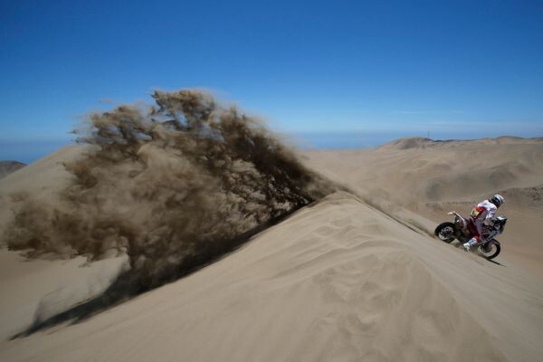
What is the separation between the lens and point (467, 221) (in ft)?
24.2

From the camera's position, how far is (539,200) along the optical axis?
16297 millimetres

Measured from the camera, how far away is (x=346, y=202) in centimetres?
578

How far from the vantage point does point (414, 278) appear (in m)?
2.79

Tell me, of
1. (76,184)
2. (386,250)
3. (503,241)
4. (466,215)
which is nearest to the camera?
(386,250)

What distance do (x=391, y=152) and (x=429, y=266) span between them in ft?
140

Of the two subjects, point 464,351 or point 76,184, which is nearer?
point 464,351

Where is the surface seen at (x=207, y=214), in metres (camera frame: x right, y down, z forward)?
(-1.17, 0.60, 5.82)

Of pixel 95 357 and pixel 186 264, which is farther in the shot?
pixel 186 264

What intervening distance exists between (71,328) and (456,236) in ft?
25.6

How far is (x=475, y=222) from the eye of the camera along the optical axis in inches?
283

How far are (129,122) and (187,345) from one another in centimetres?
408

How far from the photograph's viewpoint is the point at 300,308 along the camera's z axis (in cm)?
271

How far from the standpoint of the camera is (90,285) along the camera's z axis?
6.20 meters

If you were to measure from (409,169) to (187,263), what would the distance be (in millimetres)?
26281

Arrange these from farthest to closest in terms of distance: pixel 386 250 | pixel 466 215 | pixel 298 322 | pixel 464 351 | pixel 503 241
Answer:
pixel 466 215 → pixel 503 241 → pixel 386 250 → pixel 298 322 → pixel 464 351

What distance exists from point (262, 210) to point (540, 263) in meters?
10.0

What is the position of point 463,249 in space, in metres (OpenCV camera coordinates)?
(4.39, 1.56, 7.25)

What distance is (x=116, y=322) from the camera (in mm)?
3414

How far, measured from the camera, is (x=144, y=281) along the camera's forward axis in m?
5.11

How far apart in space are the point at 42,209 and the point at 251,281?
395 cm

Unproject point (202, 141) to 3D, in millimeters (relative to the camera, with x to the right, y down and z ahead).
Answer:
(-1250, -711, 5738)

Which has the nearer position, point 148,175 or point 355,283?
point 355,283
